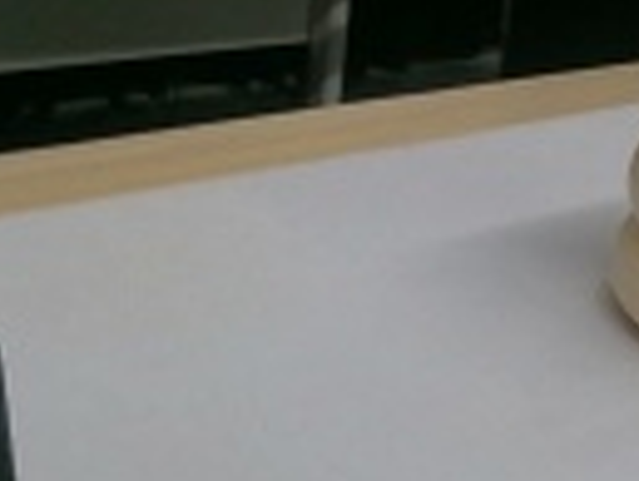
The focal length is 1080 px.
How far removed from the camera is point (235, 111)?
2249mm

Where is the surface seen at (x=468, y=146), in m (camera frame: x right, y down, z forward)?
(0.072, -0.044, 0.510)

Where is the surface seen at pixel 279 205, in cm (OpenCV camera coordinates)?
(-1.4, -1.3, 43.5)

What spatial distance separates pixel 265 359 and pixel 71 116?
5.920 feet

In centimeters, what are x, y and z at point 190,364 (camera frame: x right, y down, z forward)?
(-3.8, 3.8, 33.5)

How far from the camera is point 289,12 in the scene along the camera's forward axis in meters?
1.958

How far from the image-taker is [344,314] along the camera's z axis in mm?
367

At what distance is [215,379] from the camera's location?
329 mm

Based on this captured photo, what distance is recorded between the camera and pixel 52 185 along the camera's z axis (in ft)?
1.566

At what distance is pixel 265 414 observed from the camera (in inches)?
12.43

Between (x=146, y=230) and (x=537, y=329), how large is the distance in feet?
0.485

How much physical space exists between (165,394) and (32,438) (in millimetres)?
40

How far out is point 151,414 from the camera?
312 mm

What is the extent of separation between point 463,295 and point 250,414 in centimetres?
10.4

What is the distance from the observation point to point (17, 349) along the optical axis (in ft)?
1.099

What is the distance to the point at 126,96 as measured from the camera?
7.035 feet
